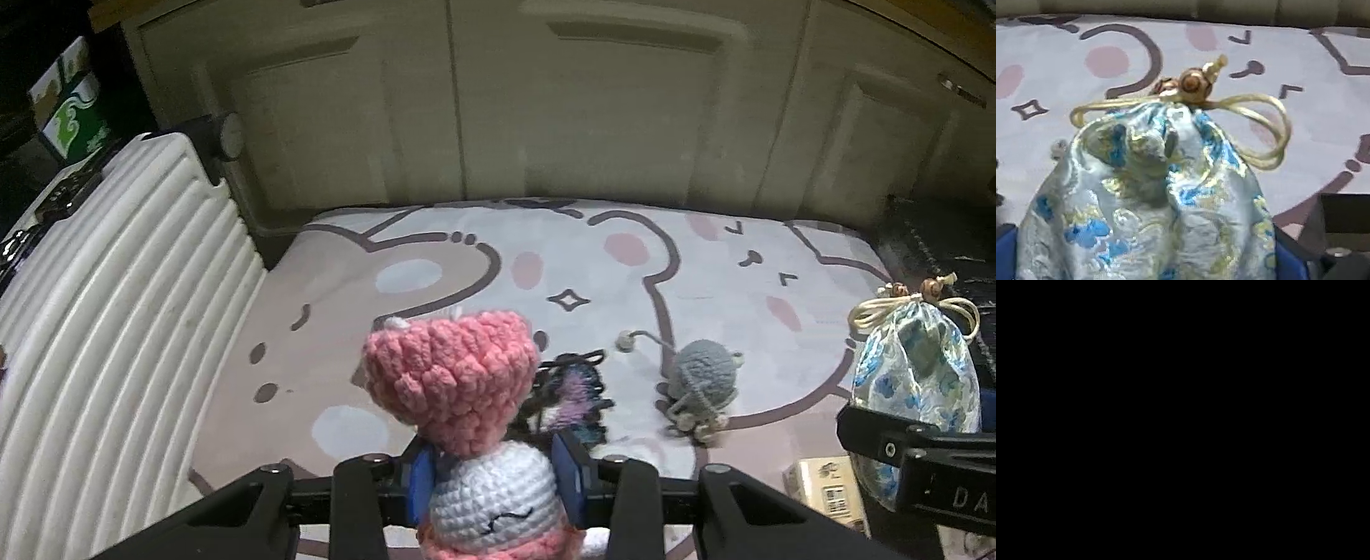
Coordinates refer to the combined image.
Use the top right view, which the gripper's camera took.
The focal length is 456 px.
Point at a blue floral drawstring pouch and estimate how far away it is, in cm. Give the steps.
Pixel: (1144, 233)
Edges: (1034, 196), (1270, 213)
Apparent size = sqrt((1270 - 1034)^2 + (213 - 196)^2) = 237 px
Physical size: about 7.0 cm
Distance from the camera = focal length * physical size / apparent size = 456 * 7.0 / 237 = 13.5 cm
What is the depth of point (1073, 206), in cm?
12.8
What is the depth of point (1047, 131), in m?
0.401
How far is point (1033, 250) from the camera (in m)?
0.126
